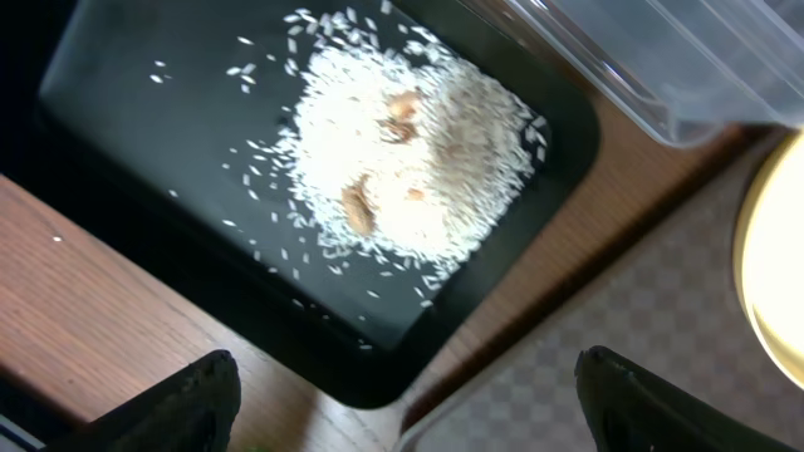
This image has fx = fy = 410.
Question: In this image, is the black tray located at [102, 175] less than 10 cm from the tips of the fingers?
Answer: nope

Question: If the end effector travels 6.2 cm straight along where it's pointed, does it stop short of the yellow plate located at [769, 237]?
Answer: yep

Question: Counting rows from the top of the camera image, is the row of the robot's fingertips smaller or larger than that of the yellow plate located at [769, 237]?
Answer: larger

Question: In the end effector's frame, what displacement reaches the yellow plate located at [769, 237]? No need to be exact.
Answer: 8 in right, 1 in down, 5 in forward

